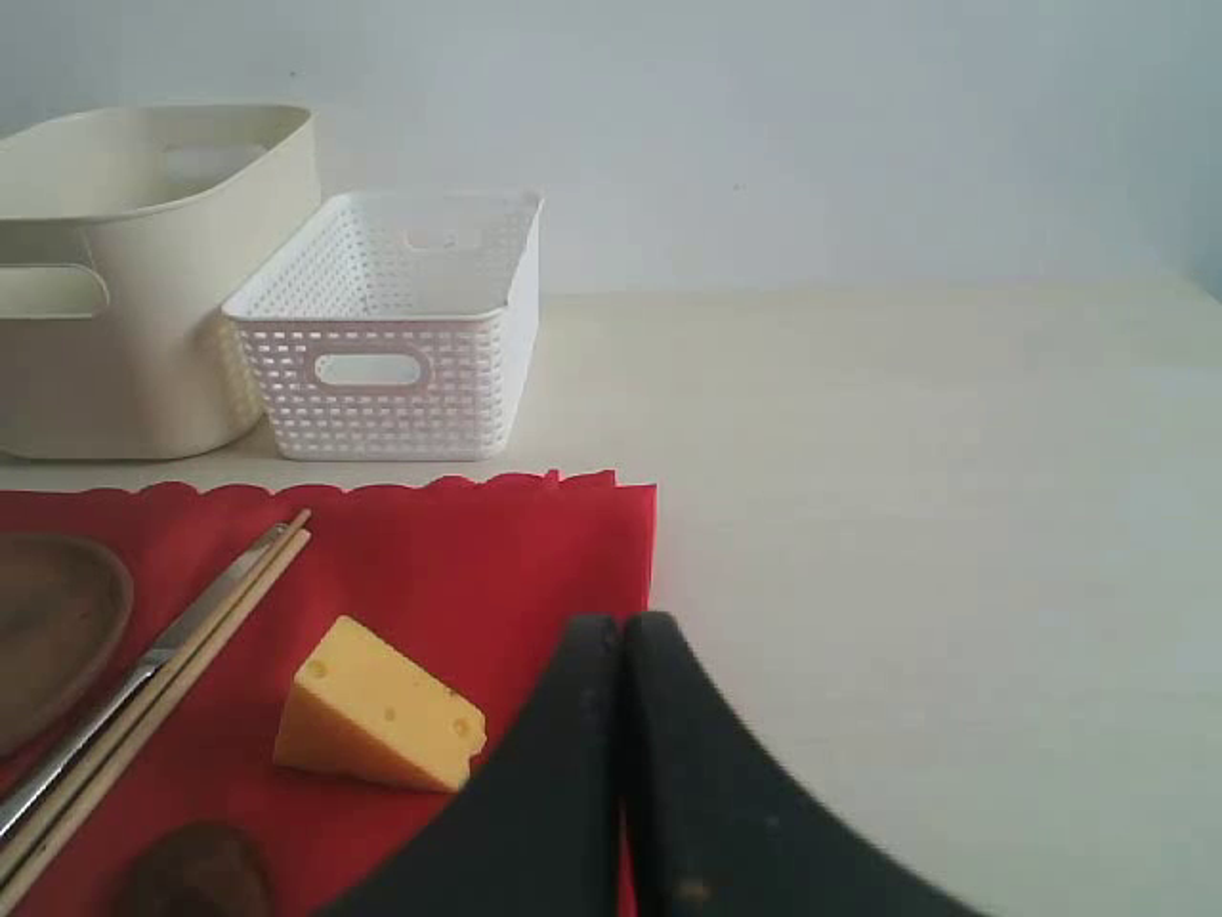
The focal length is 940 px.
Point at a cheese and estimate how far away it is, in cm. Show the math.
Position in the image: (379, 705)
Endpoints: (291, 685), (485, 733)
Size in pixels = √((485 − 291)² + (733 − 685)²) = 200 px
Physical size ≈ 7.3 cm
Depth = focal length × physical size ÷ size in pixels = 940 × 7.3 ÷ 200 = 34.3 cm
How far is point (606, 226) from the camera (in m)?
0.689
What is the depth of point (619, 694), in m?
0.097
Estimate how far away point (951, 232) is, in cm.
68.6
